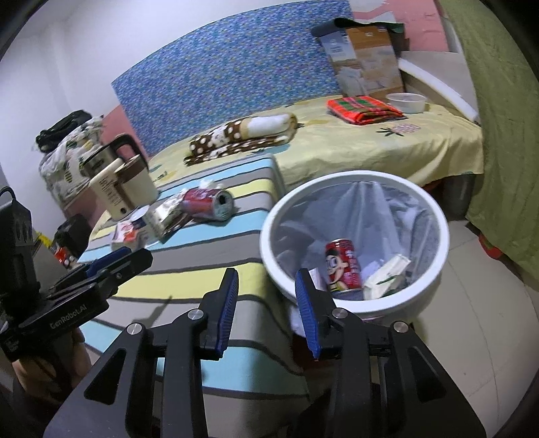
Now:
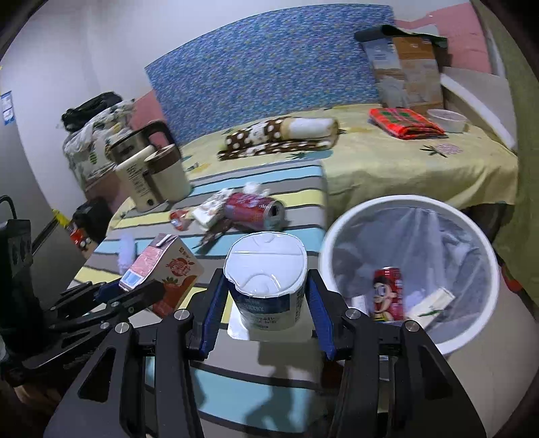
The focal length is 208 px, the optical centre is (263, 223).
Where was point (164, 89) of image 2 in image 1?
[131, 102]
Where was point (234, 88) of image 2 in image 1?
[197, 95]
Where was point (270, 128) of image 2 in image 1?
[230, 130]
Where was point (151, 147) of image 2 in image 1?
[119, 159]
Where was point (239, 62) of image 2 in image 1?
[200, 70]
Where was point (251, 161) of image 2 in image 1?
[213, 163]
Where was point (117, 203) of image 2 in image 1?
[95, 218]
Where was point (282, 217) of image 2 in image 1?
[231, 205]
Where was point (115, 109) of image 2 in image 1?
[86, 126]
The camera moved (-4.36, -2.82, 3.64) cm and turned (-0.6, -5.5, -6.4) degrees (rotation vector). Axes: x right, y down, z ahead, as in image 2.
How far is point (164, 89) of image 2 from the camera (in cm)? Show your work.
Match in image 1: (131, 102)
Lens distortion: too large to triangulate
Depth ≈ 125.7 cm
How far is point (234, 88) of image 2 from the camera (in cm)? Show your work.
Match in image 1: (197, 95)
Lens distortion: too large to triangulate
Depth ≈ 123.9 cm
